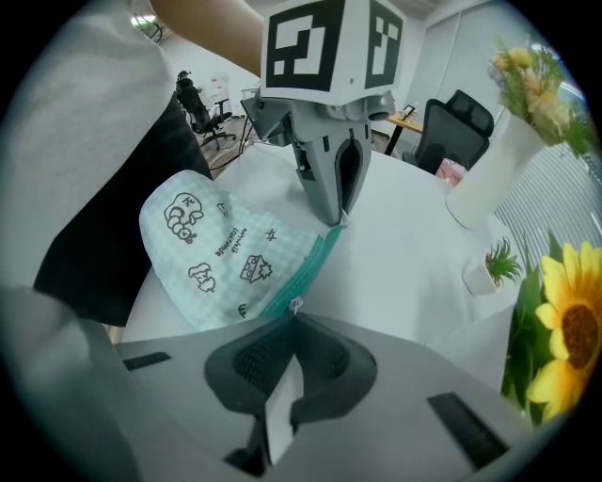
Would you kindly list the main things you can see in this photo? I can see two grippers, a zippered fabric pouch, a white table, a white vase of flowers, a sunflower, a small potted plant, office chairs and part of a person.
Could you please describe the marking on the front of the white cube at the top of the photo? It has a black-and-white square marker pattern, like a fiducial tag.
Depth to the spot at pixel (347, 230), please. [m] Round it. Approximately 0.18 m.
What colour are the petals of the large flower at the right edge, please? The petals are yellow.
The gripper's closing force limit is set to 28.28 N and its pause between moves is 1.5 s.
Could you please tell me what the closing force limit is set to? The closing force limit is set to 28.28 N.
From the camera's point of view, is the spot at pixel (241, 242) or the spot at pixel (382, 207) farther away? The spot at pixel (382, 207).
